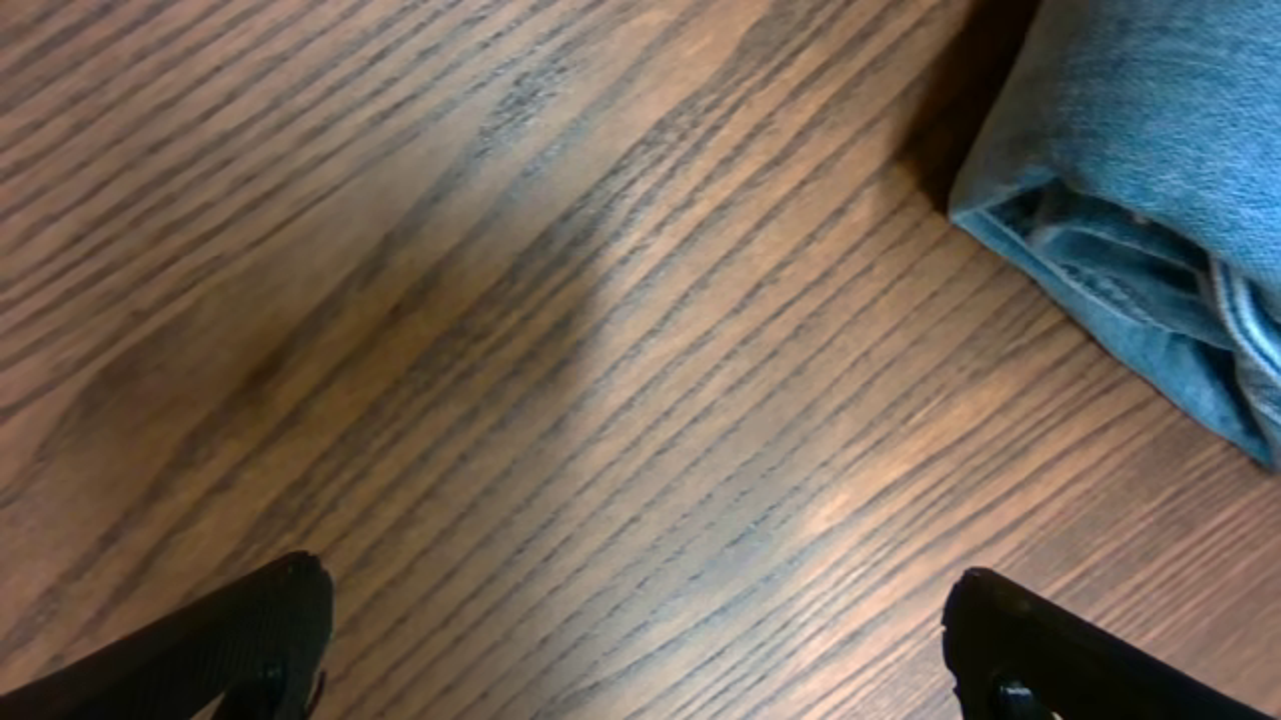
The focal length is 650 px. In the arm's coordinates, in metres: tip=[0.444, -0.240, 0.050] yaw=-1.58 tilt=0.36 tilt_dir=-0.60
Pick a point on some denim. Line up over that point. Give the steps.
Denim: at (1117, 189)
Going straight down, the gripper lands at: (590, 474)
Error right in the picture ≈ 0.077 m
Error up in the picture ≈ 0.061 m
Picture right, in the arm's axes = (cos(yaw), sin(yaw)) = (cos(-1.58), sin(-1.58)) = (-0.009, -1.000)
Picture up, in the arm's axes = (-sin(yaw), cos(yaw)) = (1.000, -0.009)
Move = error right * picture right + error up * picture up = 0.077 * (-0.009, -1.000) + 0.061 * (1.000, -0.009) = (0.060, -0.078) m
Goal = tip + move = (0.444, -0.240) + (0.060, -0.078) = (0.504, -0.318) m
Distance to move = sqrt(0.060^2 + (-0.078)^2) = 0.098 m
Lined up to begin with (within 0.02 m)? 0.098 >= 0.02, so no
